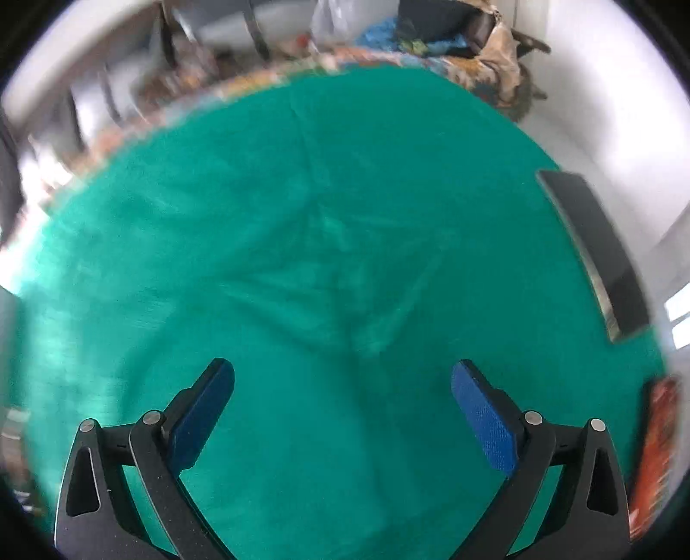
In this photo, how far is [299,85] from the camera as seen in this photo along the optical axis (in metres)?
0.305

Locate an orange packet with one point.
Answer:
(656, 452)

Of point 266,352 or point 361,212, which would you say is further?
point 361,212

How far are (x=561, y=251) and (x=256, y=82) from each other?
759mm

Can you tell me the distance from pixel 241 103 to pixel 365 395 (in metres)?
0.391

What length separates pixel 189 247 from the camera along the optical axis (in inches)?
6.74

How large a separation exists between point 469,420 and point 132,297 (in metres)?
0.223

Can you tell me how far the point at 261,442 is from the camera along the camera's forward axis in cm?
10.9

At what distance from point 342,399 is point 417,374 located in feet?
0.124

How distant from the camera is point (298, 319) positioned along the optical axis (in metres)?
0.138

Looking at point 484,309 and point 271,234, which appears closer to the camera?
point 484,309

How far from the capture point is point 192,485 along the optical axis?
97 millimetres

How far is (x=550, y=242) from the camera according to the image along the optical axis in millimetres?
146

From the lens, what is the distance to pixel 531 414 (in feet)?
0.204

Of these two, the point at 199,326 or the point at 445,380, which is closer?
the point at 445,380

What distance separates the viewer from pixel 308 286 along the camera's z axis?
146mm

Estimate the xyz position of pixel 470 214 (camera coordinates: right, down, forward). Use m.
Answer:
(0.088, -0.049, 0.161)

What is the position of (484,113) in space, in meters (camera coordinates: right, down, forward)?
(0.172, -0.206, 0.235)
